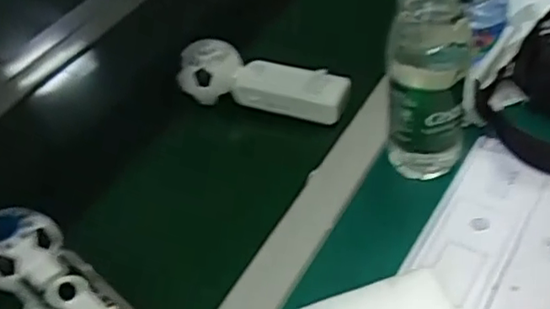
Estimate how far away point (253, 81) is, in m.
0.565
